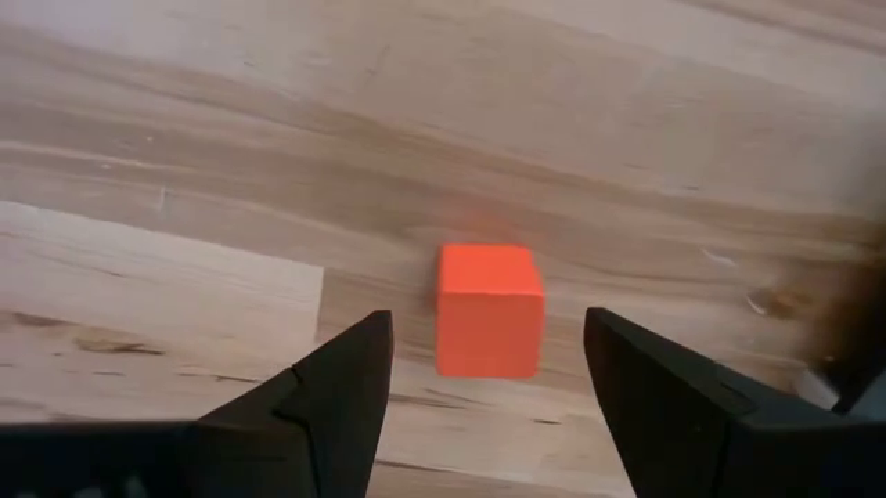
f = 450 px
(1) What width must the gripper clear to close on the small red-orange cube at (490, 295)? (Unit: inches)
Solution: 1.1 in
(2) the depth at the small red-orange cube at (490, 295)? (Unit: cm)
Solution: 12.3 cm
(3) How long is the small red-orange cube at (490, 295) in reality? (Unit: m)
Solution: 0.041 m
